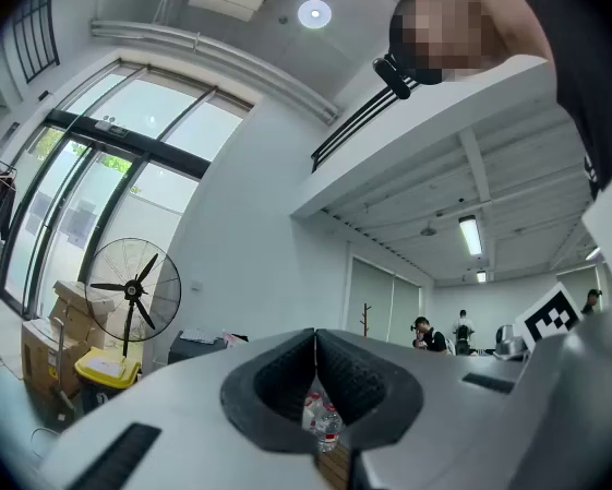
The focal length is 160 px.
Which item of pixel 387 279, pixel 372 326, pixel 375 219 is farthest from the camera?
pixel 387 279

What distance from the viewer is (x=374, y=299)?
10.559 ft

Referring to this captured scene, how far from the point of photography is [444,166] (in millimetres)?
1366

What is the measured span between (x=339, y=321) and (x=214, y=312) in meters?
1.867

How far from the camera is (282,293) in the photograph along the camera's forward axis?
2132mm

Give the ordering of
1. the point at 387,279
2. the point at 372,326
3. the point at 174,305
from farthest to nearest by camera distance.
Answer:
the point at 387,279 → the point at 372,326 → the point at 174,305

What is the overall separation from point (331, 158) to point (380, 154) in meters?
0.774

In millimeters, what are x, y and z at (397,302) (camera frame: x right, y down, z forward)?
(2302, 1474, 3683)

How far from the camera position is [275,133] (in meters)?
2.650

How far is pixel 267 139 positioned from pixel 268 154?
0.351 metres

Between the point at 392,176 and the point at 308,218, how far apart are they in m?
1.382

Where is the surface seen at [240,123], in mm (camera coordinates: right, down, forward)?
(-1127, -2040, 2324)

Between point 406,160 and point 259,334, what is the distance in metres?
2.627

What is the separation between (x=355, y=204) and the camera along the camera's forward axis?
93.88 inches

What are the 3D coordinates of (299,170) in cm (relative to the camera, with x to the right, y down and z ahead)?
(-12.3, -130.5, 274.3)

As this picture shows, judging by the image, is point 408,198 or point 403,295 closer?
point 408,198

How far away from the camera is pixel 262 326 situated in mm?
1895

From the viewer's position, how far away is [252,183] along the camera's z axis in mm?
2236

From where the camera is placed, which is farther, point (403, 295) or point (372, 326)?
point (403, 295)

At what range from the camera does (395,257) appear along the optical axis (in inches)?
147.80

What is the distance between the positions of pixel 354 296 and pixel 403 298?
78.36 inches

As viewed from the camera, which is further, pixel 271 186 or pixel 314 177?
pixel 271 186

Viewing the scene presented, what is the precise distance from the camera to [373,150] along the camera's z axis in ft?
3.944
